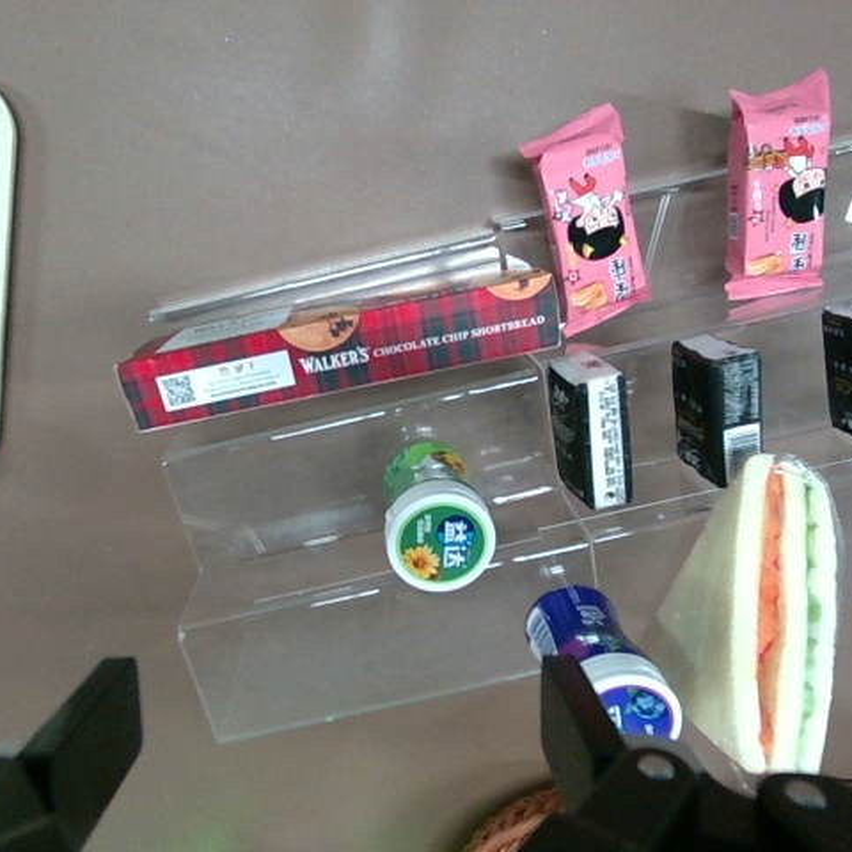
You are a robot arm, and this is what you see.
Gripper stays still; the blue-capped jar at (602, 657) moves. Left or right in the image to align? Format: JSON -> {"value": "left"}
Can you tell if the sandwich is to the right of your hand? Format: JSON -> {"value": true}
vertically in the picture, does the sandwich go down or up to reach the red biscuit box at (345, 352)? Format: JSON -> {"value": "up"}
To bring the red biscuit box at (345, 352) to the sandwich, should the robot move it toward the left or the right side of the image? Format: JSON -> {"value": "right"}
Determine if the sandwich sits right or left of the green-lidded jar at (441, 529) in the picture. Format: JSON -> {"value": "right"}
